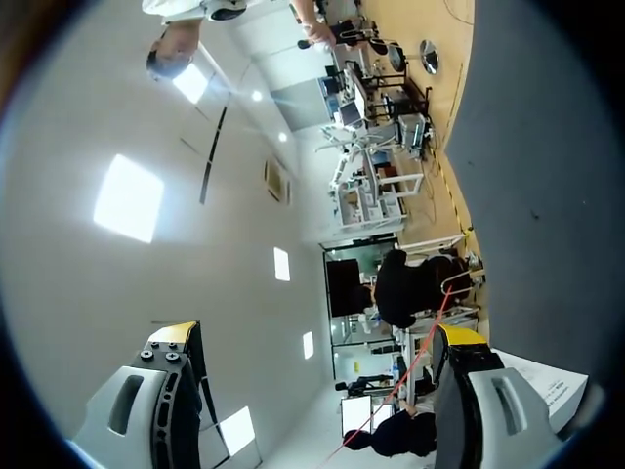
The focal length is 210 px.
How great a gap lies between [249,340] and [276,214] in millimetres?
2432

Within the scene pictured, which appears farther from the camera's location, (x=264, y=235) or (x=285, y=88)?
(x=285, y=88)

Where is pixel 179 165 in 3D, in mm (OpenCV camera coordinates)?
(-1448, -766, 1699)

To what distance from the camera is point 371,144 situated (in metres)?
2.492

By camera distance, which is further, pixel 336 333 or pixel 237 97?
pixel 336 333

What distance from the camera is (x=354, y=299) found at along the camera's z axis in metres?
1.625

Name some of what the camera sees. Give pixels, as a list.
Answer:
- tape [425, 344]

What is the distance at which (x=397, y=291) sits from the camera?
128.7 centimetres

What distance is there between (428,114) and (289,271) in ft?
12.024

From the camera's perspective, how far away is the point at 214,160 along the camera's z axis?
7.527 ft

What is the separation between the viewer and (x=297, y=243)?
485.2cm

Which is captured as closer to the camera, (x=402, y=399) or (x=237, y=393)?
(x=402, y=399)

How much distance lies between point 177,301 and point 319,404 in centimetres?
420.6

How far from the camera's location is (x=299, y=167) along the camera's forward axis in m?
5.513

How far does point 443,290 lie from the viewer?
1076mm

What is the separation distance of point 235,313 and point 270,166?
9.619ft

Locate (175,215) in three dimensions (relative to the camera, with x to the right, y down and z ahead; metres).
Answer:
(-1.373, -0.227, 1.634)

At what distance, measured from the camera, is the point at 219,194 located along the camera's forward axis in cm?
236.5
